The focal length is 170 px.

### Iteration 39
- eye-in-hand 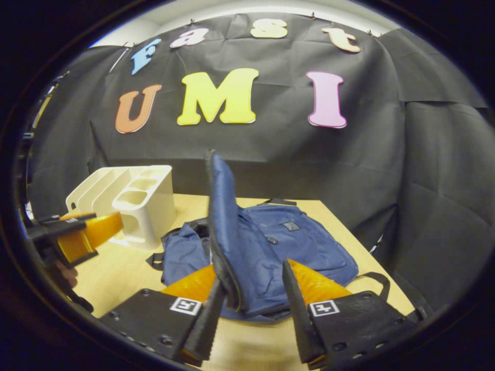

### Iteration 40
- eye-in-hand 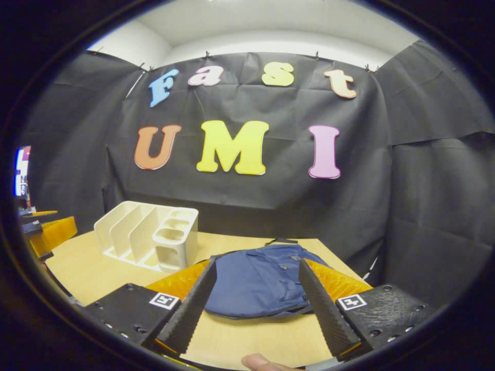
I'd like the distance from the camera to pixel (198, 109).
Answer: 34.7 inches
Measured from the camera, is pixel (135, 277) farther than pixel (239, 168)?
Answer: no
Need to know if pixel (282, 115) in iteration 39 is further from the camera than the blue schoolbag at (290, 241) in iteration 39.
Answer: yes
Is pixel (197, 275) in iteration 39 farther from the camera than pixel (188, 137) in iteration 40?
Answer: no
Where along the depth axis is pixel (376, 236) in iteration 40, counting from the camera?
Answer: 26.9 inches
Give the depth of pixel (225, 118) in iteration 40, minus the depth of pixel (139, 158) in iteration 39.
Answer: 4.8 inches
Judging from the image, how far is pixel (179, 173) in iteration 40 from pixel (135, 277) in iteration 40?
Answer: 25.0 inches
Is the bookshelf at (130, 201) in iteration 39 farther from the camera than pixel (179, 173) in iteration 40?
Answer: no
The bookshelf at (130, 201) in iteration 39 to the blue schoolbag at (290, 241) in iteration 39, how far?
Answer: 16.4 inches
